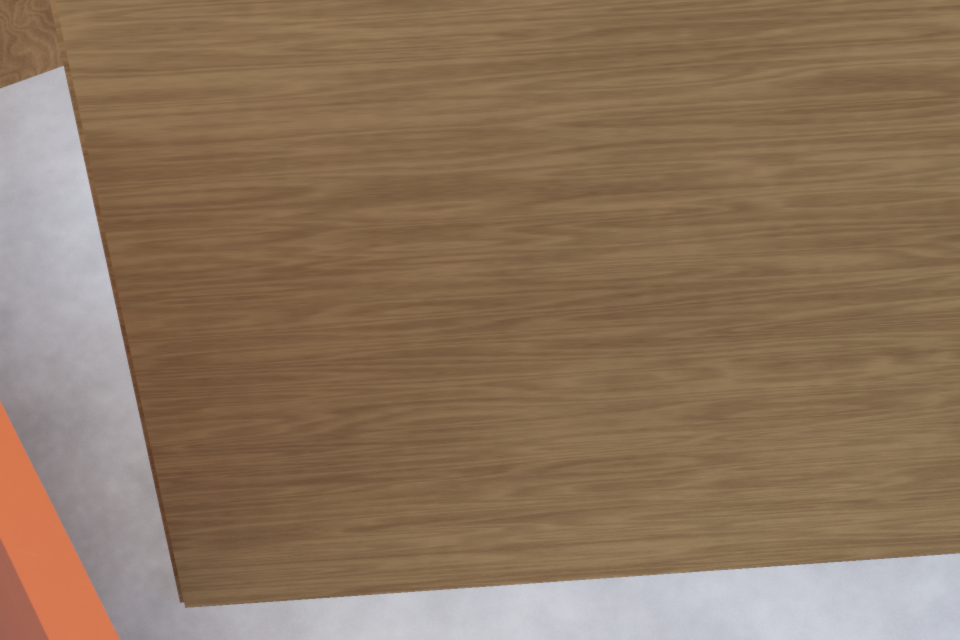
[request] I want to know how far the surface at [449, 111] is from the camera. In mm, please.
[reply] 853 millimetres
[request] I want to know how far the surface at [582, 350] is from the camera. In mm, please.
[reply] 986 millimetres
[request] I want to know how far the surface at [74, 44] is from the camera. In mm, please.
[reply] 807 millimetres
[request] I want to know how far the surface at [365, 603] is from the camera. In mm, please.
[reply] 1140 millimetres
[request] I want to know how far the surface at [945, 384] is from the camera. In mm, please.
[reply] 1033 millimetres
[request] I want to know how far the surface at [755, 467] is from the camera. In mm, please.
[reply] 1076 millimetres
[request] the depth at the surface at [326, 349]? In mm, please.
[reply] 970 millimetres
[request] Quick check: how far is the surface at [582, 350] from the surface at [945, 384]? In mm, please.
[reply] 191 millimetres
